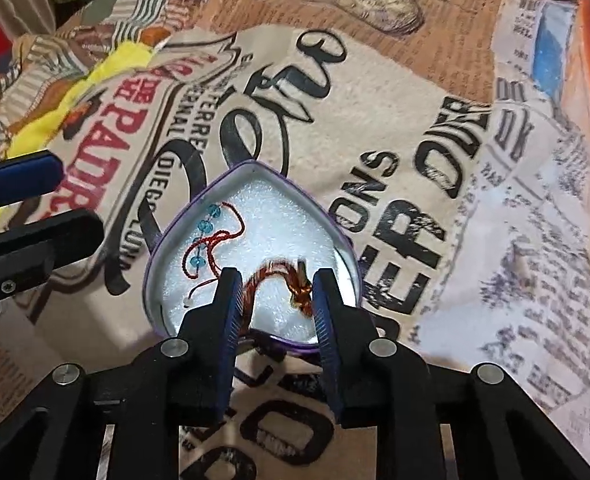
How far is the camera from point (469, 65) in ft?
0.962

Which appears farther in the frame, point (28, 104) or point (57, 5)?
point (57, 5)

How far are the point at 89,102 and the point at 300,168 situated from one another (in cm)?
18.6

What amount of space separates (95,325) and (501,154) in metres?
0.281

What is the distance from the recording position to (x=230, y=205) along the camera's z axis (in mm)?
186

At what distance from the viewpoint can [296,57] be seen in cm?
26.5

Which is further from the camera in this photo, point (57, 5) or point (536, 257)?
point (57, 5)

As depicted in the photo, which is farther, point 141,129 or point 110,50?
point 110,50

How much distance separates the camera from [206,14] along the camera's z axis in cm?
34.9

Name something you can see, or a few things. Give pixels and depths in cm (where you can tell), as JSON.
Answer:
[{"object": "printed blanket", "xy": [456, 135], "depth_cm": 20.7}, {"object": "brown braided bracelet", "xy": [280, 268]}, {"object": "purple heart-shaped jewelry box", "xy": [342, 237], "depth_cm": 16.9}]

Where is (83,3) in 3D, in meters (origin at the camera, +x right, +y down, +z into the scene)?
(-0.879, -0.957, 1.051)

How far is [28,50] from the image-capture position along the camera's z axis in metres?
0.606

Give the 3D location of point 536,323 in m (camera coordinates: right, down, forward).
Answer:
(0.125, 0.047, 0.151)

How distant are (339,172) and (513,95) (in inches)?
7.99

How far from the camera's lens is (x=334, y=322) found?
9.5cm

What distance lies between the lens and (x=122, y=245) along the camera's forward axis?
0.197 metres

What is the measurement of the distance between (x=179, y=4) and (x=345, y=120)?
27.86 inches

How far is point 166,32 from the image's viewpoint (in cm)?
65.6
